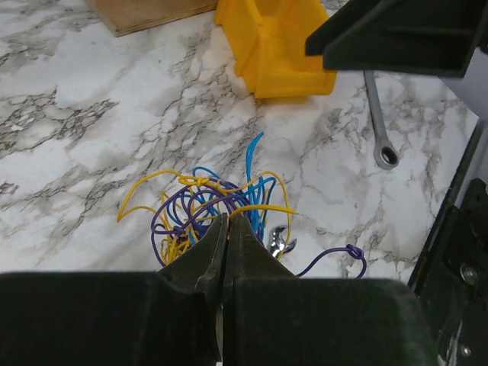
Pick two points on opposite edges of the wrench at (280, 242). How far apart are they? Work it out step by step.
Physical size ≈ 2.9 cm
Edges: (271, 230), (288, 252)
Apparent size = √((288 - 271)² + (252 - 230)²) = 28 px
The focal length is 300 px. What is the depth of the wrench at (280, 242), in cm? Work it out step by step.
Distance from the camera = focal length · physical size / apparent size = 300 · 2.9 / 28 = 31.1 cm
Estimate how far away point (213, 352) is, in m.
0.071
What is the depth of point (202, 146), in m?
0.327
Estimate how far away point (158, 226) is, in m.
0.271
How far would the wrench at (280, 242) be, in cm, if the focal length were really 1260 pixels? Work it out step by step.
Distance from the camera = focal length · physical size / apparent size = 1260 · 2.9 / 28 = 130.5 cm
